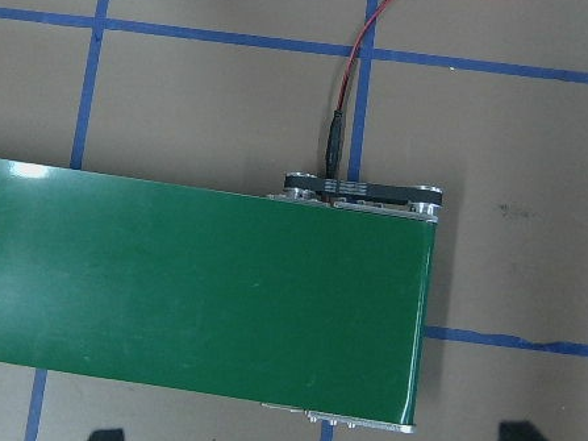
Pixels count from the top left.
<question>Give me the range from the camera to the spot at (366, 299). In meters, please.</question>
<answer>It's roughly 0.446 m from the lens.</answer>
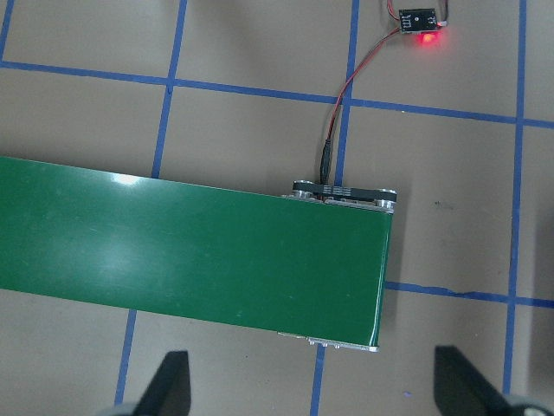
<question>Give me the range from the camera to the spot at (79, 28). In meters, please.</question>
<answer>It's roughly 0.546 m from the lens.</answer>
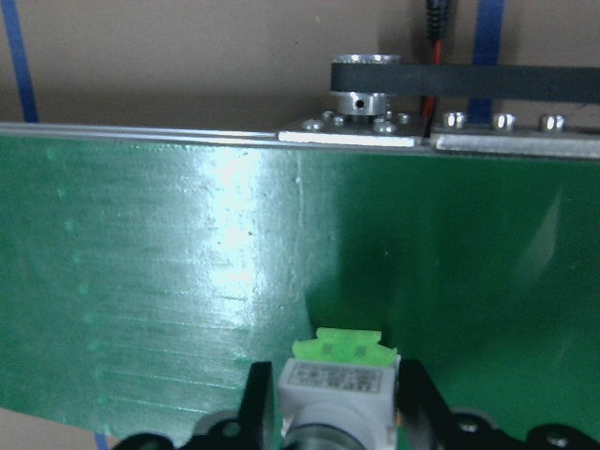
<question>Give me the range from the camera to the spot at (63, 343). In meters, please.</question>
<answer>It's roughly 0.203 m from the lens.</answer>
